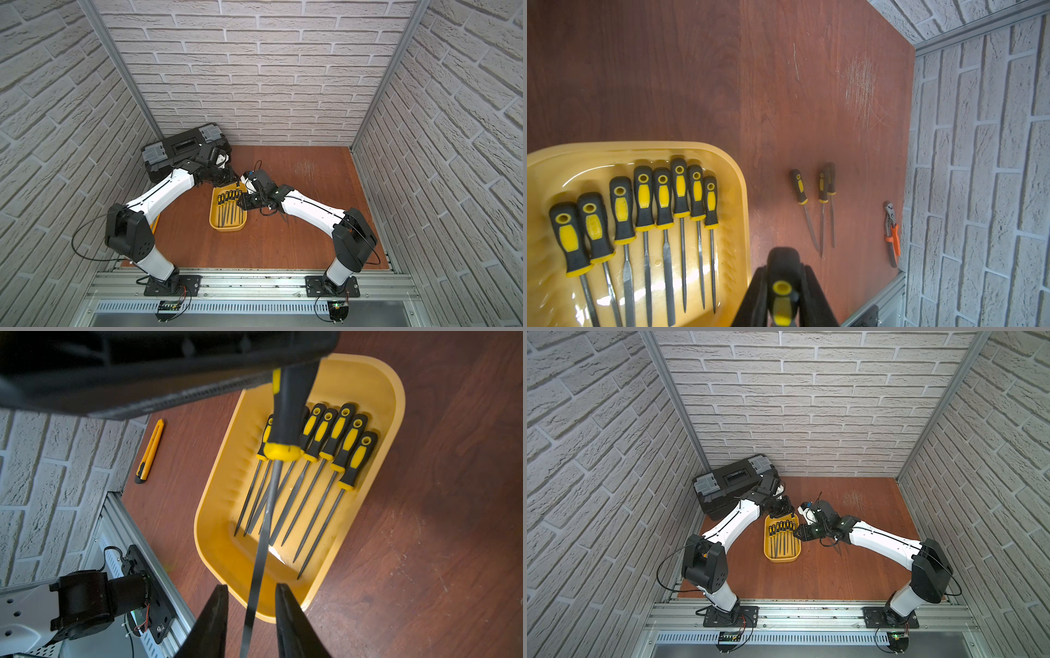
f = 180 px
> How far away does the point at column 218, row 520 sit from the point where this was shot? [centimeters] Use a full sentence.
From the viewpoint of this photo, the point at column 218, row 520 is 27.0 centimetres away.
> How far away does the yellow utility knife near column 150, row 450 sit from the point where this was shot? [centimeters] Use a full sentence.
From the viewpoint of this photo, the yellow utility knife near column 150, row 450 is 42.9 centimetres away.
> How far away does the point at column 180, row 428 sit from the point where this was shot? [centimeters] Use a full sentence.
From the viewpoint of this photo, the point at column 180, row 428 is 39.6 centimetres away.
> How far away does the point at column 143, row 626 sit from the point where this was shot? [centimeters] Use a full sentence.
From the viewpoint of this photo, the point at column 143, row 626 is 37.3 centimetres away.
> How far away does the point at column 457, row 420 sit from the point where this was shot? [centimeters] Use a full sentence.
From the viewpoint of this photo, the point at column 457, row 420 is 16.6 centimetres away.
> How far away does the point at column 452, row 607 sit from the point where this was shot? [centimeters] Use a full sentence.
From the viewpoint of this photo, the point at column 452, row 607 is 15.7 centimetres away.
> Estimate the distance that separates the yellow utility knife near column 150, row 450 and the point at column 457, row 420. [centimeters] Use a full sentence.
distance from the yellow utility knife near column 150, row 450 to the point at column 457, row 420 is roughly 50.2 centimetres
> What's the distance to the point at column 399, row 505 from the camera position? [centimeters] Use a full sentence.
The z-distance from the camera to the point at column 399, row 505 is 18.2 centimetres.
